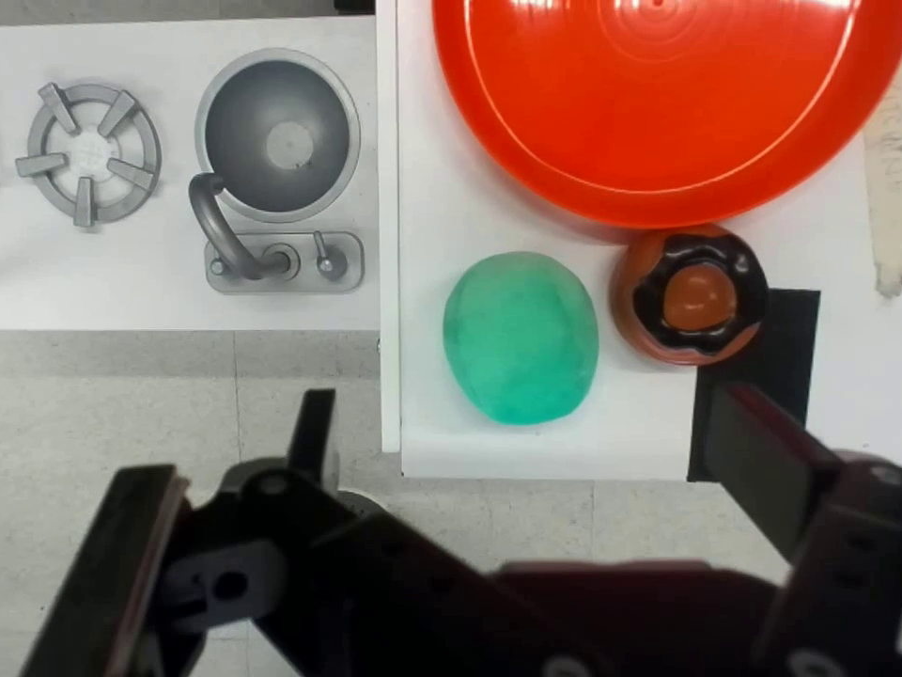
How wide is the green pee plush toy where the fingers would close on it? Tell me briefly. I'd estimate 59 mm.
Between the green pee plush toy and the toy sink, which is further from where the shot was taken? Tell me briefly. The toy sink, it's more distant.
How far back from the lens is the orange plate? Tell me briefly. I'd say 286 mm.
